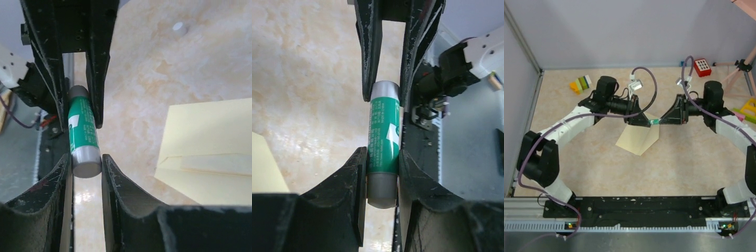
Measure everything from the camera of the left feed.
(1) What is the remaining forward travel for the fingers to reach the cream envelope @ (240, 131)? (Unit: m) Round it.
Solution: roughly 0.11 m
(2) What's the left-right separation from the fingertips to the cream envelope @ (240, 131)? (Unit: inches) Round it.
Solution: 8 in right
